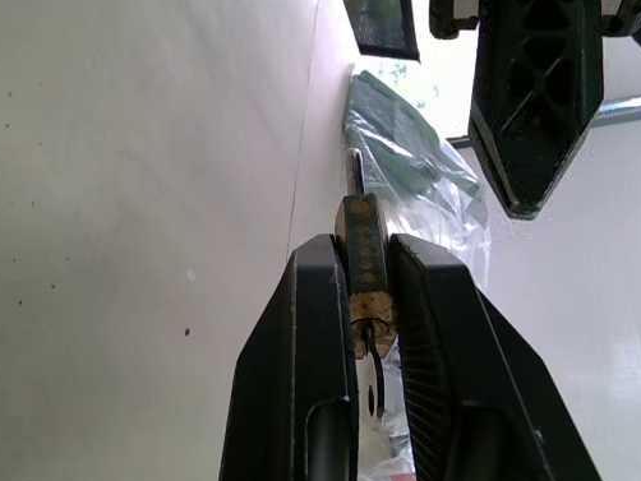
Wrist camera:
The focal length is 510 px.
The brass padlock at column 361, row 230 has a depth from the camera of 3.9 in.
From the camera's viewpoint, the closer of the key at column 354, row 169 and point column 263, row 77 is the key at column 354, row 169.
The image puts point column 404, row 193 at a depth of 21.7 in.
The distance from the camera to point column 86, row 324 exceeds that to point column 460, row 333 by 3.9 in.
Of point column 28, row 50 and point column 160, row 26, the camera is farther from point column 160, row 26.
